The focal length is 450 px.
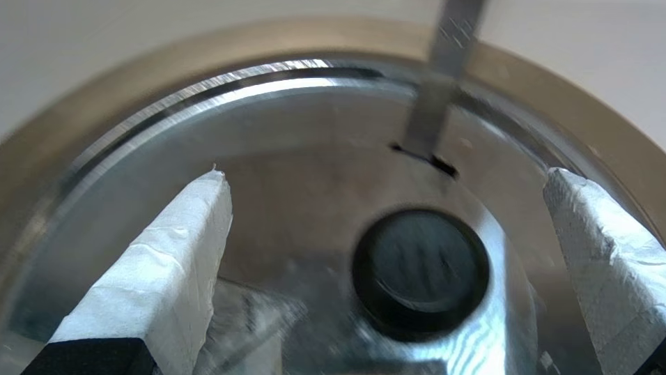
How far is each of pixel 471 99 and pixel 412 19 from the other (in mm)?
69

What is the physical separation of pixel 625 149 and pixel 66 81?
0.254 meters

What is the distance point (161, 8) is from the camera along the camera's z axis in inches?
10.04

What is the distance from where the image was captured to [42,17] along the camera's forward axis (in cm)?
25.4

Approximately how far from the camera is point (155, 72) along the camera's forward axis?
0.691 ft

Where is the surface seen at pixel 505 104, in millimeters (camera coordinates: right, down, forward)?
(74, -35, 193)

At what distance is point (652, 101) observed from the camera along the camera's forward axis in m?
0.210

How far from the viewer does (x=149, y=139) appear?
189 millimetres

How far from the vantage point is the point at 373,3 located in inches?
9.87

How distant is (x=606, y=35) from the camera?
9.14 inches

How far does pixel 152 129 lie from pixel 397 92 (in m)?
0.105

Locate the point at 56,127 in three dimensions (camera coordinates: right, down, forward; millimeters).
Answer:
(-114, -25, 193)

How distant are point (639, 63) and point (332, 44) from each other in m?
0.152

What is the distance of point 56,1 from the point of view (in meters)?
0.262

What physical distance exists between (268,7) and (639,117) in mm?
195

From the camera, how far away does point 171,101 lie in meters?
0.199

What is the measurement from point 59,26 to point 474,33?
0.710 ft

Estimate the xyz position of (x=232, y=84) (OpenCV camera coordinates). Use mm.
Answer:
(-44, -45, 205)
